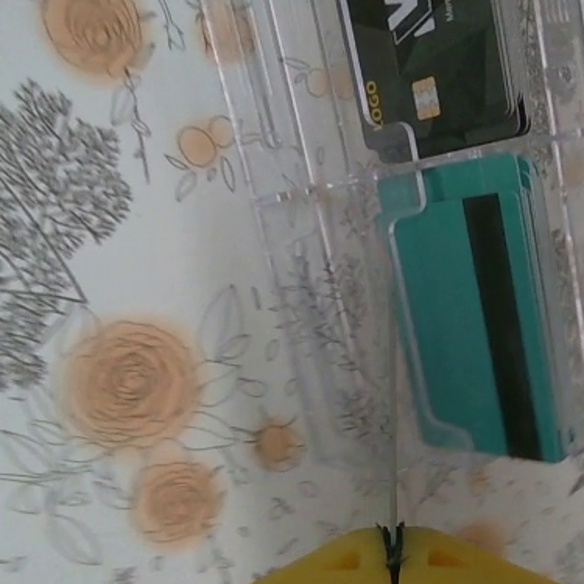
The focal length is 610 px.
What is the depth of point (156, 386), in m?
0.192
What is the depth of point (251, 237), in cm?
20.5
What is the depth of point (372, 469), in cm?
24.2
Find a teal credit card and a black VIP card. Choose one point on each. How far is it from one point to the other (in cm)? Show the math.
Teal credit card: at (471, 315), depth: about 18.3 cm
Black VIP card: at (433, 73), depth: about 16.8 cm
Offset across the image: about 6.8 cm
Depth offset = 18.3 - 16.8 = 1.5 cm
Distance = sqrt(offset across the image^2 + depth offset^2) = sqrt(6.8^2 + 1.5^2) = 7.0 cm
